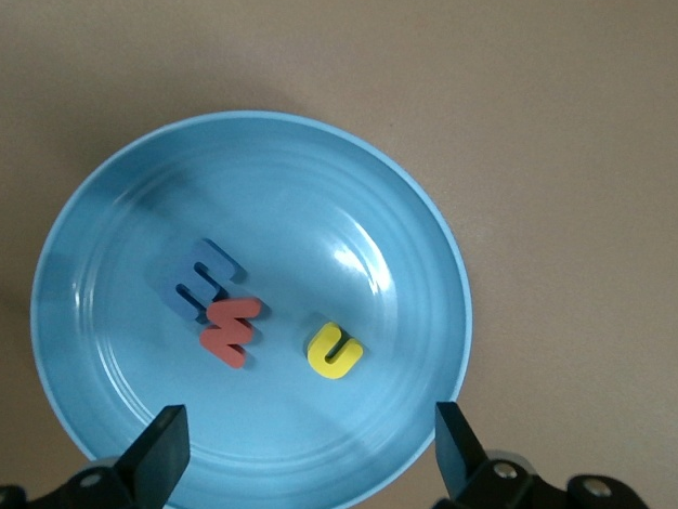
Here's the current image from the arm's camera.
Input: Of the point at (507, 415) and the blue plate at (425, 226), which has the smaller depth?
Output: blue plate at (425, 226)
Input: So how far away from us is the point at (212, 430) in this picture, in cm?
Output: 21.1
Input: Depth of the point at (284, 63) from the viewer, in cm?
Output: 19.3
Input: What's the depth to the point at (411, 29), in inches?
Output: 7.6
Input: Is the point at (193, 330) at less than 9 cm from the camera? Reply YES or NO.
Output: NO.
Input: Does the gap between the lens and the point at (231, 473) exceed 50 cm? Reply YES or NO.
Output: NO.
